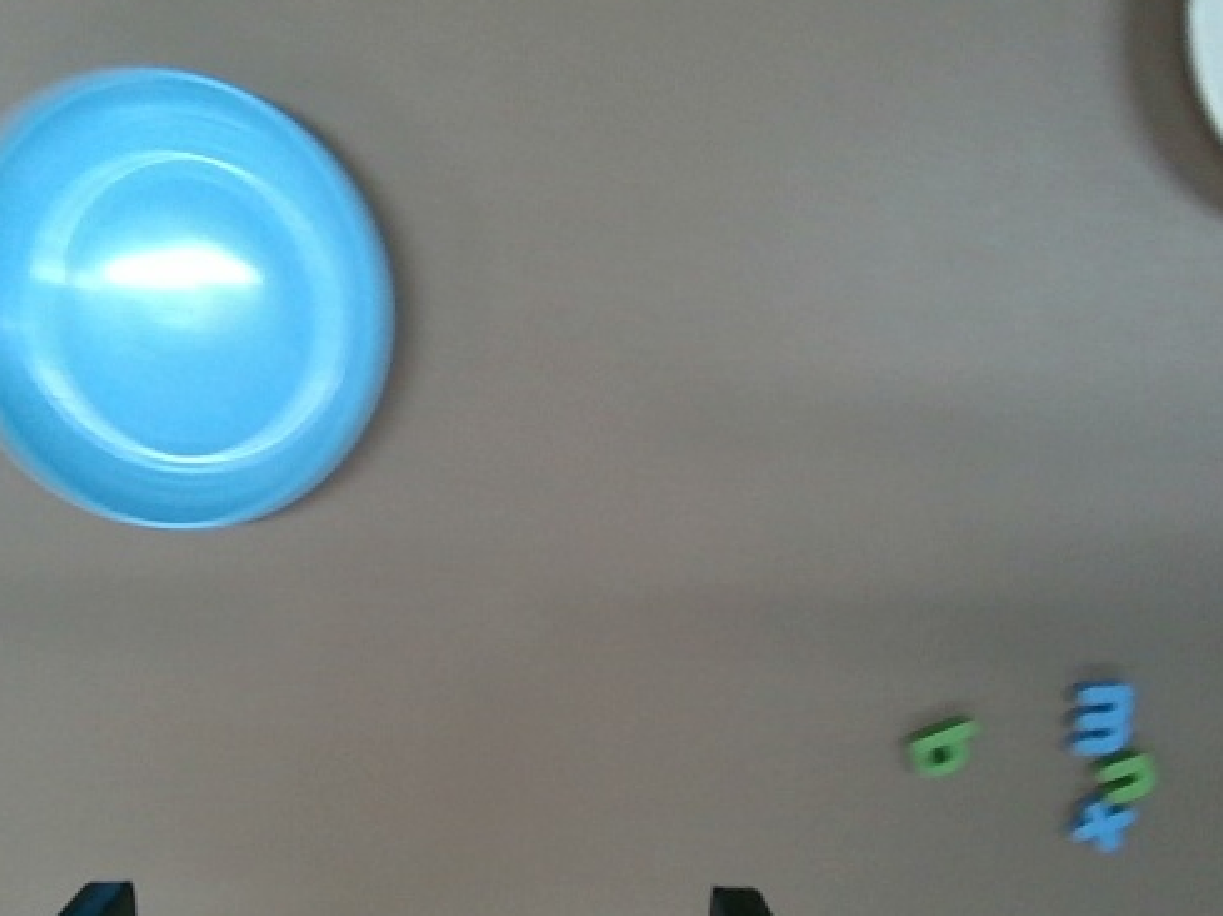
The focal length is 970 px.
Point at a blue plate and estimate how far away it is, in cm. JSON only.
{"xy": [166, 281], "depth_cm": 44.5}
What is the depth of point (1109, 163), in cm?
42.3
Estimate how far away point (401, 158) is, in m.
0.433
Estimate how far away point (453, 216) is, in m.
0.439
